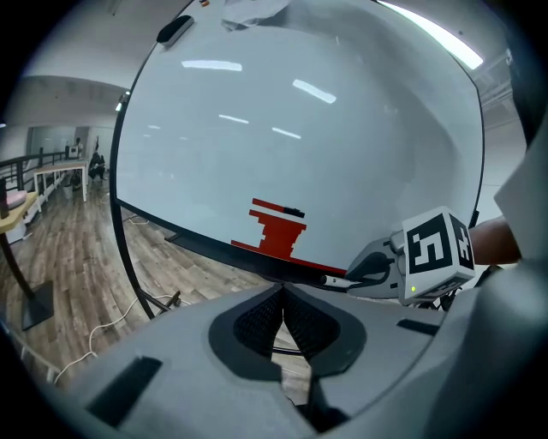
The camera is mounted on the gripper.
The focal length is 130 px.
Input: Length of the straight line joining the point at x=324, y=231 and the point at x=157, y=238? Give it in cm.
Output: approx. 185.1 cm
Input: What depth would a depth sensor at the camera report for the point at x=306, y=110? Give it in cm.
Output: approx. 17.2 cm
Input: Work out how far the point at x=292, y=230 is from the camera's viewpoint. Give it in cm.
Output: approx. 23.0 cm
